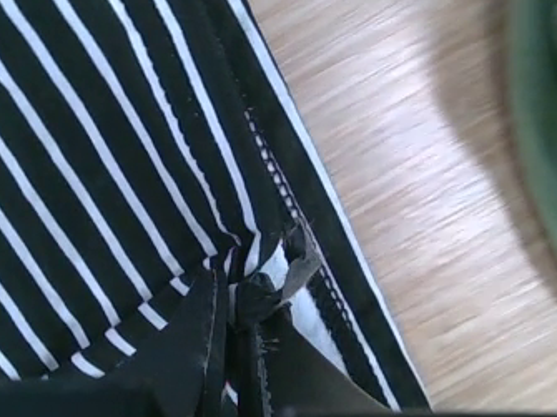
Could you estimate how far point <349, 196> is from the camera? approx. 156 mm
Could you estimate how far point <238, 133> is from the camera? approx. 143 mm
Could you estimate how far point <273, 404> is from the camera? approx. 77 mm
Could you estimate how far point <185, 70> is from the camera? approx. 141 mm
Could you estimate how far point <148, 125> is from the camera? approx. 145 mm
